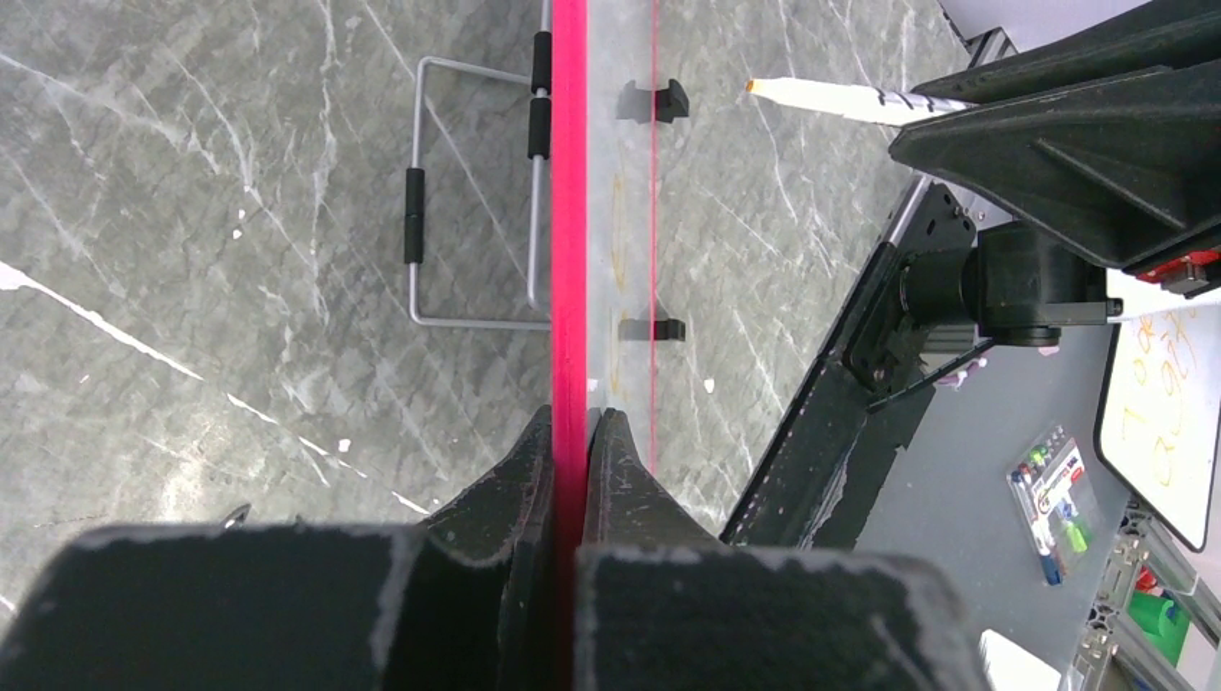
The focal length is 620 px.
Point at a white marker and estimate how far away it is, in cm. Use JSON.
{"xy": [867, 104], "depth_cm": 18.7}
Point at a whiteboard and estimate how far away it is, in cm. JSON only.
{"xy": [1159, 416], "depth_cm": 72.8}
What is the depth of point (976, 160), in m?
0.186
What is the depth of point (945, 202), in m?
0.557
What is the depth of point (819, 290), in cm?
49.7
